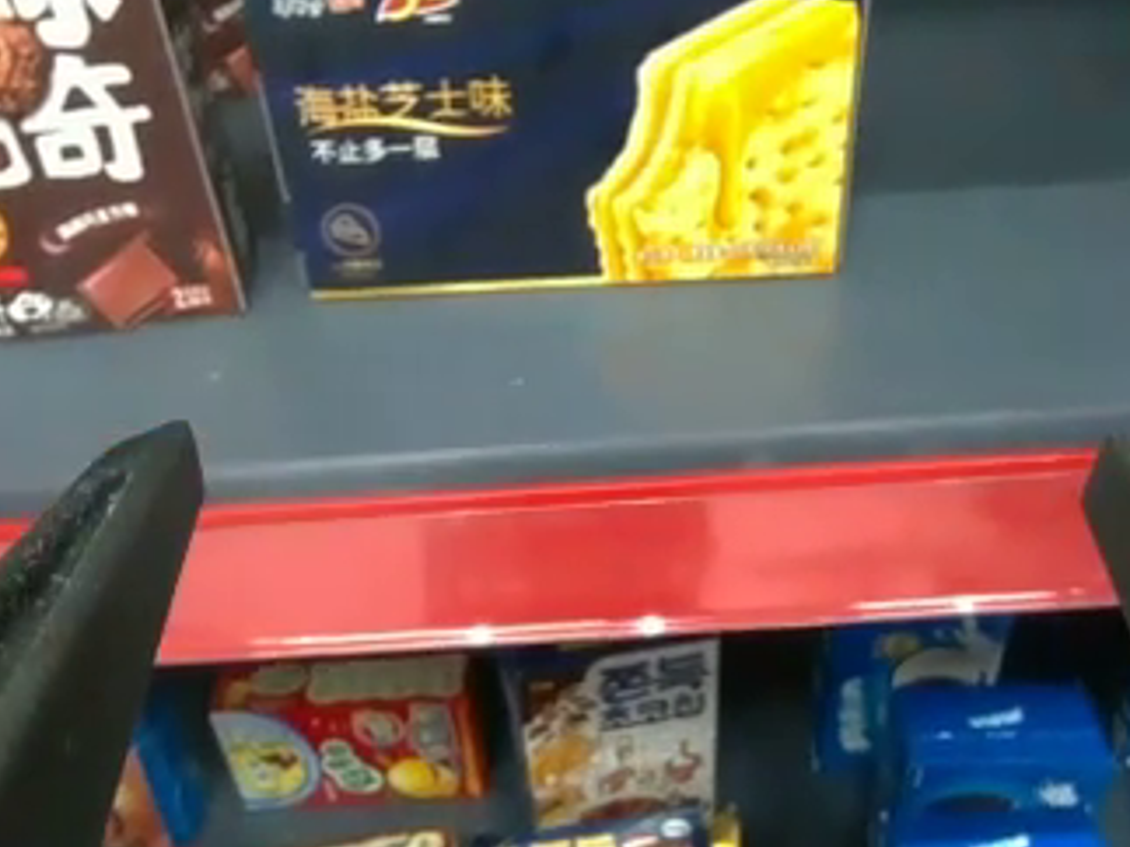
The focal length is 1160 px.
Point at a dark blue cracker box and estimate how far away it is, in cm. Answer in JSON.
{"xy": [558, 57], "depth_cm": 29.7}
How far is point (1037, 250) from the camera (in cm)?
34.9
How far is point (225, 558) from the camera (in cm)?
28.8
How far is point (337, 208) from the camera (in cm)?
32.4
